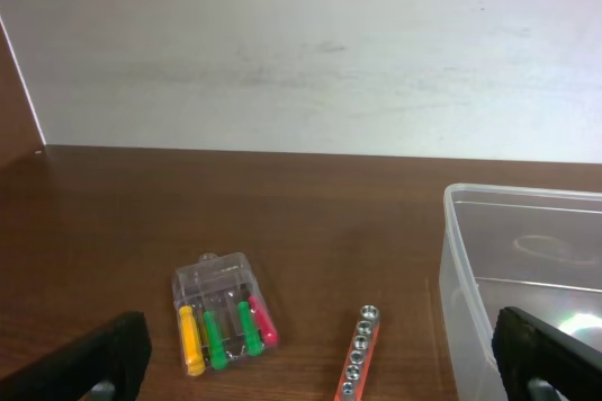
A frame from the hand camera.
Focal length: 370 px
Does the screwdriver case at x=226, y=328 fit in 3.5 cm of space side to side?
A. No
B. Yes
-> A
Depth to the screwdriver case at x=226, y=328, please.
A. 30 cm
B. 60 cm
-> A
